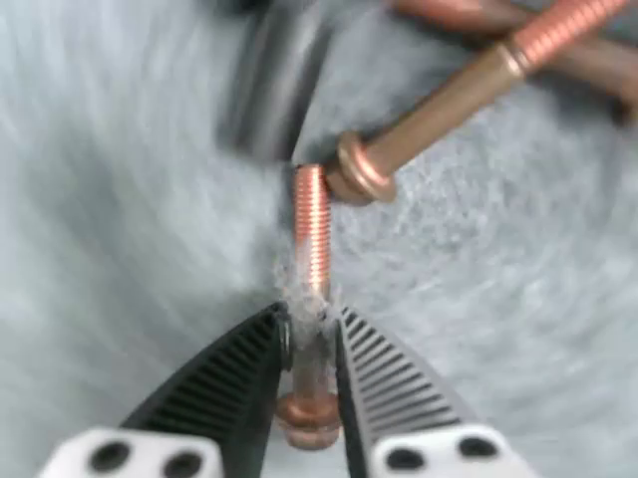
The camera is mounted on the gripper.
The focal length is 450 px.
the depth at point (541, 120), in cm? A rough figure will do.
10cm

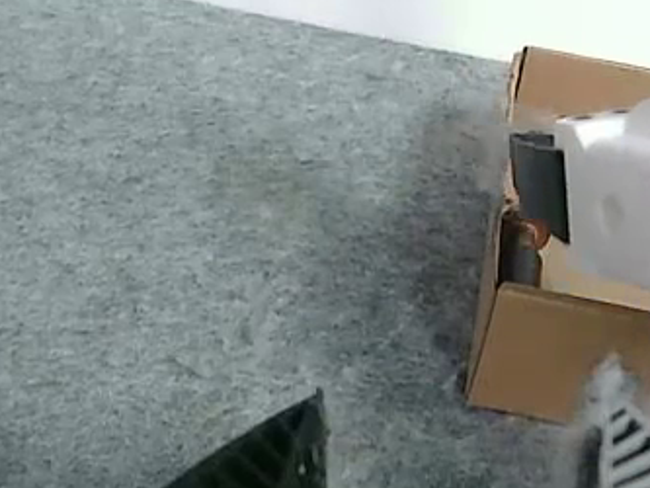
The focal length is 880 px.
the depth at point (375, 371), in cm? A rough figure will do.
28cm

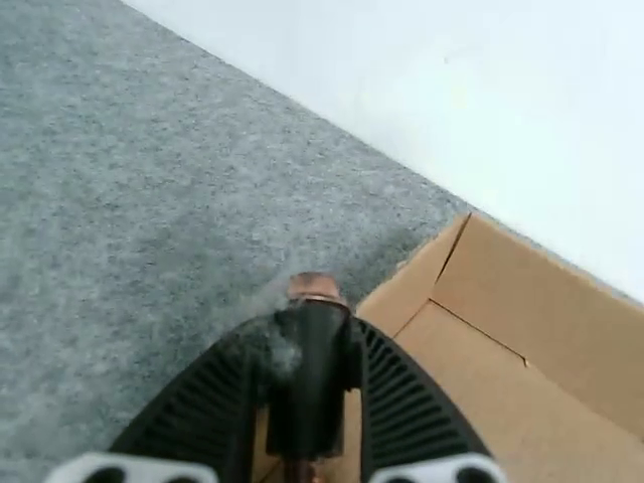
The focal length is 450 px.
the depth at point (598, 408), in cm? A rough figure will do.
18cm

